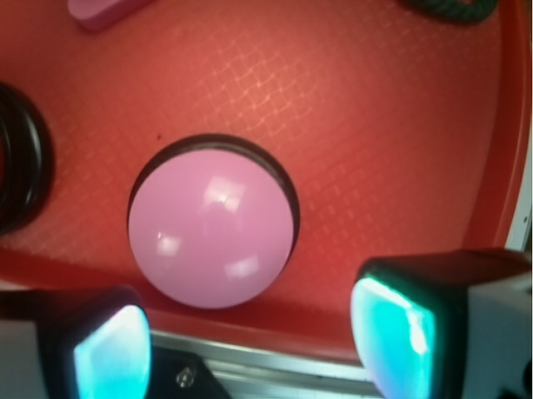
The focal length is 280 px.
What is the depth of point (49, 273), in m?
0.142
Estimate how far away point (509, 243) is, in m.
0.173
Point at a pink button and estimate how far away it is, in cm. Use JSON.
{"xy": [210, 233], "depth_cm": 11.6}
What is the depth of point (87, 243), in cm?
14.7
